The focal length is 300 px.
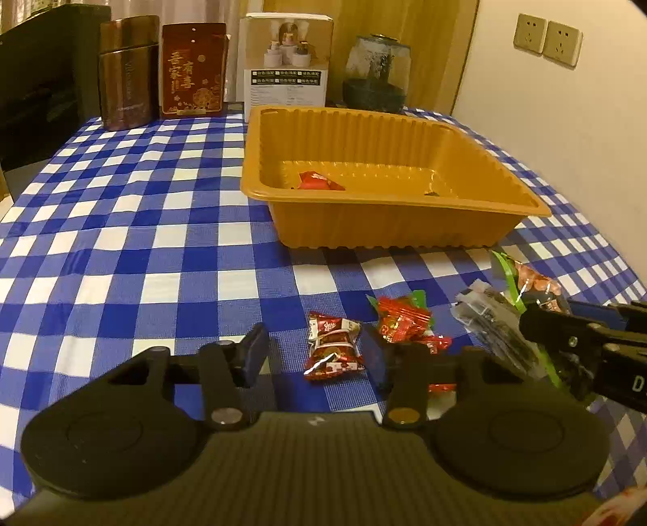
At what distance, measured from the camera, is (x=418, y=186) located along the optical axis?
34.4 centimetres

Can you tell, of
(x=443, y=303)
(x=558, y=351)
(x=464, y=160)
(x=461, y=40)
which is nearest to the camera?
(x=558, y=351)

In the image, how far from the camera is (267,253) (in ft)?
0.749

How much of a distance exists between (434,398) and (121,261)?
236 millimetres

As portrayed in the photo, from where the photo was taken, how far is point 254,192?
0.172 meters

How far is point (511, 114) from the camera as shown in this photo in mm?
503

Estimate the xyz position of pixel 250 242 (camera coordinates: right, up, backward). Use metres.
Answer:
(-0.052, 0.010, -0.235)

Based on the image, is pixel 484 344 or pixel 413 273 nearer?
pixel 484 344

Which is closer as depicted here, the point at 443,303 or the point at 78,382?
the point at 78,382

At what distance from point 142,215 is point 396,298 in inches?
8.88

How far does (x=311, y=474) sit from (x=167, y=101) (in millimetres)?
532

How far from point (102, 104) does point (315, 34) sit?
361 mm

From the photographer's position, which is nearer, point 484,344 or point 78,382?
point 78,382

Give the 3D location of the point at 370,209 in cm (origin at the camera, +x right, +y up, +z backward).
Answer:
(3.7, 3.1, -20.0)

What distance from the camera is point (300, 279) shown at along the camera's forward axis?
8.41 inches

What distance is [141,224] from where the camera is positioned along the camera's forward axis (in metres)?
0.232

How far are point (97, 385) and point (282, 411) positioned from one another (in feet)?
0.335

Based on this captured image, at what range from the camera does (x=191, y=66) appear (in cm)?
38.2

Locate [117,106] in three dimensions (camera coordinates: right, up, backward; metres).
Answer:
(-0.318, 0.239, -0.364)

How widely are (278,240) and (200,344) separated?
0.108 meters

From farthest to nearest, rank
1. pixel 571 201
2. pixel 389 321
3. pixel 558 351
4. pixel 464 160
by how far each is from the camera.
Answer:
1. pixel 571 201
2. pixel 464 160
3. pixel 389 321
4. pixel 558 351

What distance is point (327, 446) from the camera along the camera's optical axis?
0.052 meters

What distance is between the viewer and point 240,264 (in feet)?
0.711
